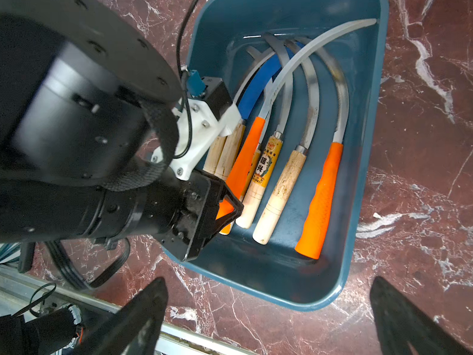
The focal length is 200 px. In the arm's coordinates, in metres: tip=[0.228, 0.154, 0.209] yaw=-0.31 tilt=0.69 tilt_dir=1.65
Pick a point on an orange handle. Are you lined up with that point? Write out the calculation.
Orange handle: pixel (311, 242)
Where the gripper would land if it went straight down: (309, 236)
Offset right in the image ≈ 0.001 m
Offset up in the image ≈ -0.007 m
Image right, in the arm's axes = (cos(yaw), sin(yaw)) = (cos(-0.31), sin(-0.31)) = (0.952, -0.305)
Image up, in the arm's axes = (-sin(yaw), cos(yaw)) = (0.305, 0.952)
Move = offset right · image right + offset up · image up = 0.001 · (0.952, -0.305) + (-0.007) · (0.305, 0.952) = (-0.001, -0.007) m
New position = tip + move = (0.228, 0.154) + (-0.001, -0.007) = (0.227, 0.147) m
Distance to move = √((-0.001)² + (-0.007)²) = 0.007 m
Lined up (within 0.02 m)? 0.007 < 0.02, so yes
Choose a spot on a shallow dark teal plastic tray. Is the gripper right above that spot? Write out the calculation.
Shallow dark teal plastic tray: pixel (299, 282)
Where the gripper would land if it went straight down: (309, 236)
Offset right in the image ≈ -0.013 m
Offset up in the image ≈ -0.050 m
Image right, in the arm's axes = (cos(yaw), sin(yaw)) = (cos(-0.31), sin(-0.31)) = (0.952, -0.305)
Image up, in the arm's axes = (-sin(yaw), cos(yaw)) = (0.305, 0.952)
Move = offset right · image right + offset up · image up = -0.013 · (0.952, -0.305) + (-0.050) · (0.305, 0.952) = (-0.028, -0.044) m
New position = tip + move = (0.228, 0.154) + (-0.028, -0.044) = (0.200, 0.110) m
Distance to move = √((-0.028)² + (-0.044)²) = 0.052 m
Lined up (within 0.02 m)? 0.052 ≥ 0.02, so no
